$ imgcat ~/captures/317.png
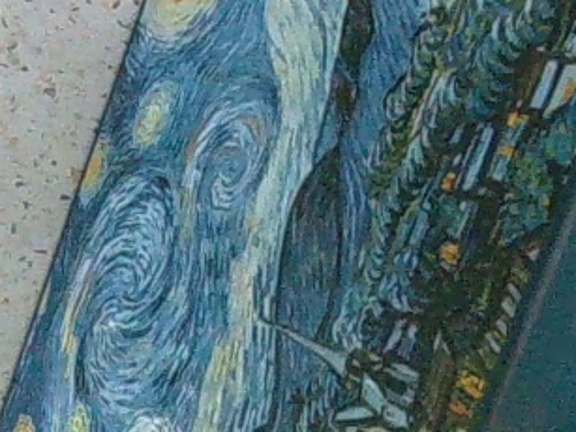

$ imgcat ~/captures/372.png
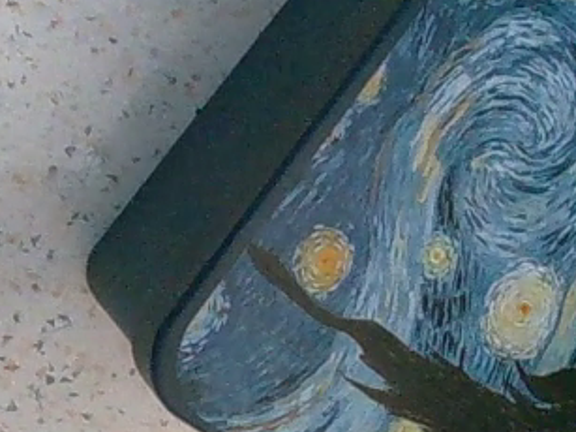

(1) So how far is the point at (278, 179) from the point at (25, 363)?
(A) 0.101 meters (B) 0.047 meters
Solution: (A)
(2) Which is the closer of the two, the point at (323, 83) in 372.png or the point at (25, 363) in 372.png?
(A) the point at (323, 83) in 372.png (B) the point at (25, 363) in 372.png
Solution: (A)
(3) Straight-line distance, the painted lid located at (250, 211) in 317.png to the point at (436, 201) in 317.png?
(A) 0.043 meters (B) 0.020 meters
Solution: (A)
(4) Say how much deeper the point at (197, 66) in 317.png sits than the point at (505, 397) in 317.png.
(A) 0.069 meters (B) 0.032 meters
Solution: (A)
